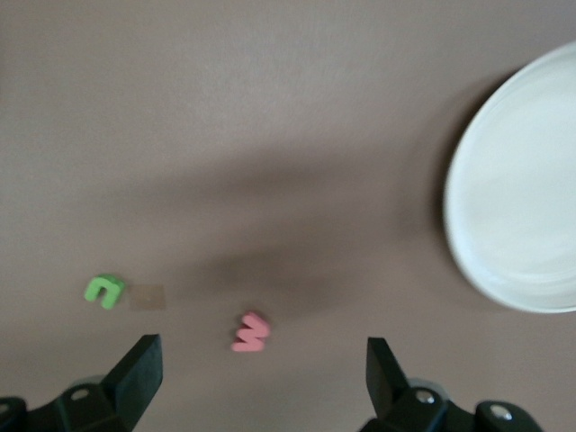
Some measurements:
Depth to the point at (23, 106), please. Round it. Its depth is about 24 cm.
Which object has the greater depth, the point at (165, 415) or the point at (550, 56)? The point at (165, 415) is more distant.
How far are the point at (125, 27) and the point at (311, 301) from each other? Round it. Roughly 24 cm.
